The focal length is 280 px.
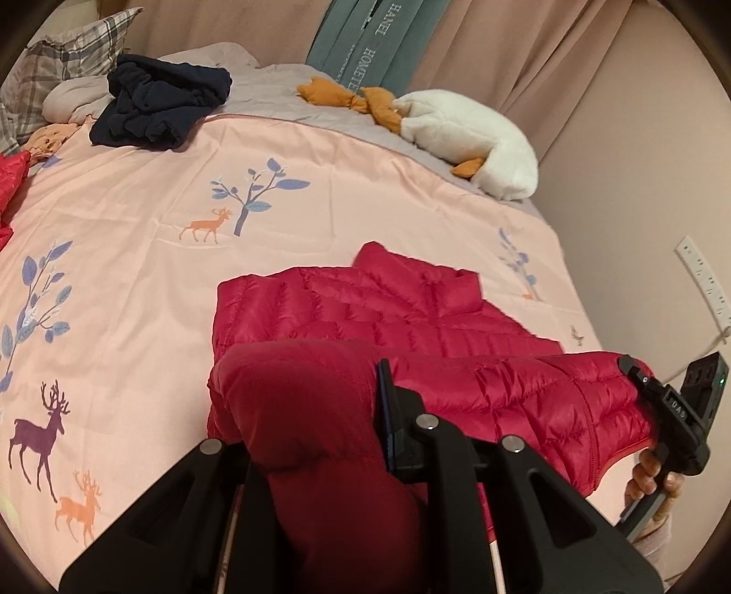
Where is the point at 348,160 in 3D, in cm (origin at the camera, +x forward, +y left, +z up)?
(52.5, 2.7, 28.0)

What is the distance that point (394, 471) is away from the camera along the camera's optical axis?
0.064 metres

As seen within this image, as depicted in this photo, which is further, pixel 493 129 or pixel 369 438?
pixel 493 129

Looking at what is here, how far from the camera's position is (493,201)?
2.153 ft

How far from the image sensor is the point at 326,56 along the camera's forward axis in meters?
0.844

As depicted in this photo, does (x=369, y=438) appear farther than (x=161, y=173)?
No

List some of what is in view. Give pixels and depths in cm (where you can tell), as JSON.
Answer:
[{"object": "curtains", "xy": [502, 41]}, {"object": "navy garment", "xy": [160, 105], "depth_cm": 32.5}, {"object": "white plush goose", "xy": [465, 133], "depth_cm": 61.1}, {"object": "red puffer jacket", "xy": [411, 315], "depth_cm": 32.8}, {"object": "socket strip", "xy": [704, 278]}, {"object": "pink bedspread", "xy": [136, 255], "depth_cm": 25.1}]

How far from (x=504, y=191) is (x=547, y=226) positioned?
0.200 m

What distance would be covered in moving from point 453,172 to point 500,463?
746mm

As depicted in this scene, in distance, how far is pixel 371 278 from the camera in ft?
1.072

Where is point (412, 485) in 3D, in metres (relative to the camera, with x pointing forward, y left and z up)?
(0.065, -0.014, -0.052)

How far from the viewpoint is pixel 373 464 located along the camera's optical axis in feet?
0.206

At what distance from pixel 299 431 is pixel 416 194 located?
587 mm

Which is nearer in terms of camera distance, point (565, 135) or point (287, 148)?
point (287, 148)

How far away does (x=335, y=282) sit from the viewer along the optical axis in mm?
299

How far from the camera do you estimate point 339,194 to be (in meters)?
0.481

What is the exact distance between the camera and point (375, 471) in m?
0.061

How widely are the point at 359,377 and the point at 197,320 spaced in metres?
0.214
